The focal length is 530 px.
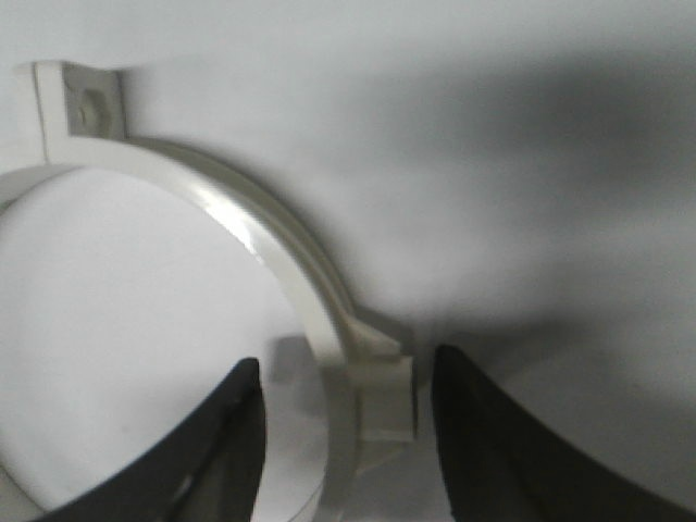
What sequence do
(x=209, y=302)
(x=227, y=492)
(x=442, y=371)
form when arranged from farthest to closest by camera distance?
(x=209, y=302) → (x=442, y=371) → (x=227, y=492)

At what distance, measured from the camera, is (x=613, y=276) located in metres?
0.112

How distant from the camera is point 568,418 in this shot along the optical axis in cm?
11.8

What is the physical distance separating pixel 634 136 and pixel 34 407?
0.155m

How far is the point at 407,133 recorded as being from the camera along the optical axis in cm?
11.3

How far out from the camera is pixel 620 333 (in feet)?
0.372

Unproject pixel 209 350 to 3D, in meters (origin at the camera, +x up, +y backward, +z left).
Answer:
(-0.025, -0.129, 0.033)

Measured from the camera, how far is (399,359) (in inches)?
4.48

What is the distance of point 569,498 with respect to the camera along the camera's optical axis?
0.206 feet

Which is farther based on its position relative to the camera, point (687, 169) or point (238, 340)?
point (238, 340)

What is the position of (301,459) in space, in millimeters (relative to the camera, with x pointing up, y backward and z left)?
(-51, -130, 10)

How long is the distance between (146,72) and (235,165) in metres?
0.028

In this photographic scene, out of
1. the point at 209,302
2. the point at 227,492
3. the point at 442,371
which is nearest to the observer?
the point at 227,492

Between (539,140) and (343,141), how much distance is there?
0.133 ft

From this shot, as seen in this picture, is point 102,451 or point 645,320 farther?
point 102,451

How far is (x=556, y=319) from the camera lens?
11.5 centimetres

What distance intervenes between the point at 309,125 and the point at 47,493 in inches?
4.68

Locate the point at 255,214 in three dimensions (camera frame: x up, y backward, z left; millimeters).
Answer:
(7, -106, 18)

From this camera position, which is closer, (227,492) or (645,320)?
(227,492)

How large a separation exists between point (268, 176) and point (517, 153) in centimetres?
5.3

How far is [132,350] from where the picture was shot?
13.2 centimetres

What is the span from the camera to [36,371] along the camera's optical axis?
0.452ft
